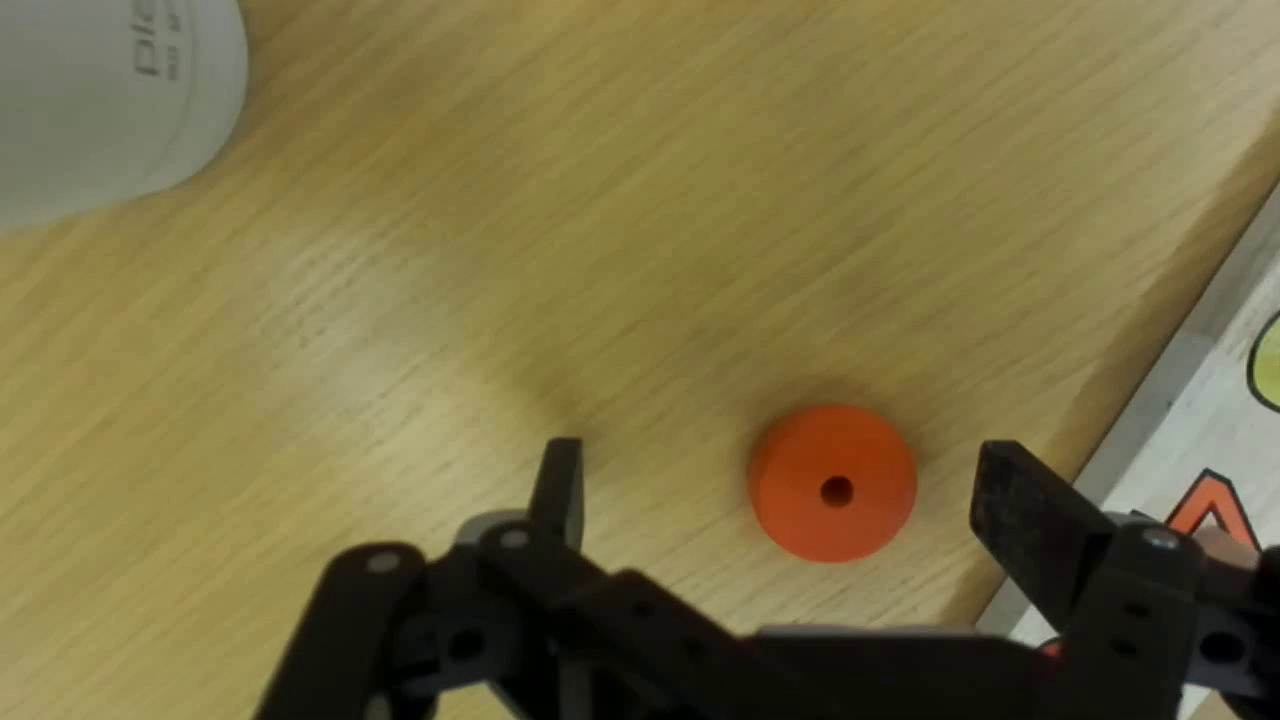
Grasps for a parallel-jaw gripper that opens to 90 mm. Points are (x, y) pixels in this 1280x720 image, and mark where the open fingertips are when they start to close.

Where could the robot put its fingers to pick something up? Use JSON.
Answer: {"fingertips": [[719, 541], [938, 408]]}

